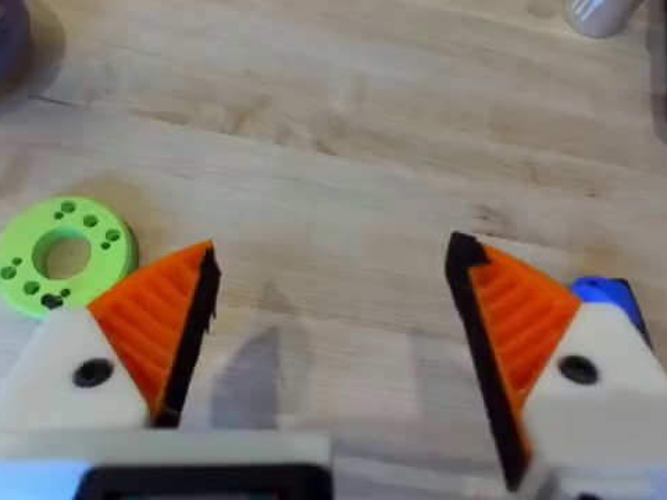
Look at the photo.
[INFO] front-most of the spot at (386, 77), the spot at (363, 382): spot at (363, 382)
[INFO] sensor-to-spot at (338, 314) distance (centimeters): 38.0
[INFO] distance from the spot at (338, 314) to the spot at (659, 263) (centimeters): 28.3
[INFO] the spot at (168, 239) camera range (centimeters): 38.1
